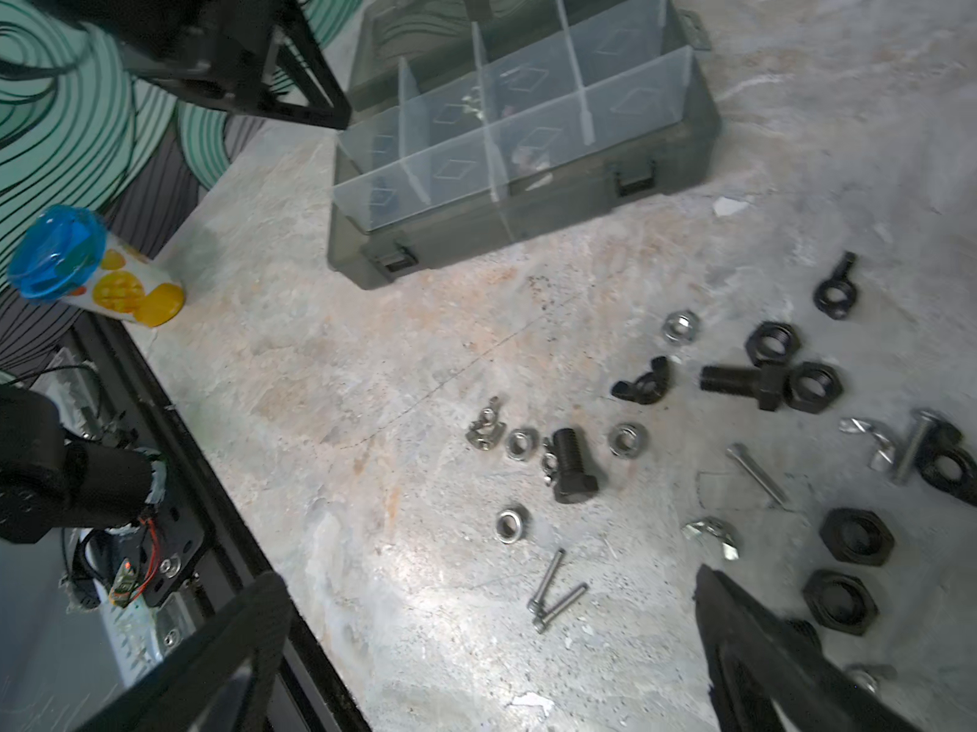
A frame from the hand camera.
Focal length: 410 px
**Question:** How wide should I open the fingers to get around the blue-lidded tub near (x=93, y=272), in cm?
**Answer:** 8.3 centimeters

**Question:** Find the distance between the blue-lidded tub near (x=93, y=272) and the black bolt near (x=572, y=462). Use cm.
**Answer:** 46.8 centimeters

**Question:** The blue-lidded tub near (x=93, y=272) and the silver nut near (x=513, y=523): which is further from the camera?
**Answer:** the blue-lidded tub

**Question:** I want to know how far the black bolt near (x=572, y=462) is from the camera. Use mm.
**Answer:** 254 millimeters

